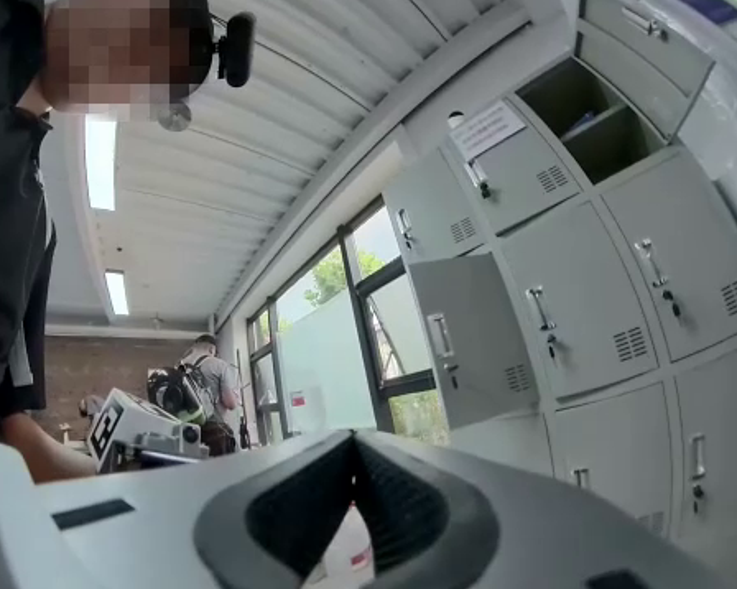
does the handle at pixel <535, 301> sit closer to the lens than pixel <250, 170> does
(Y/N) Y
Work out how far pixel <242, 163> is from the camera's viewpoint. It's about 1.76 m away.
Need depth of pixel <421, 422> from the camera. The camera is 1.64 m from pixel <421, 422>.
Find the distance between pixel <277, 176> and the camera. That's 2.00 m.
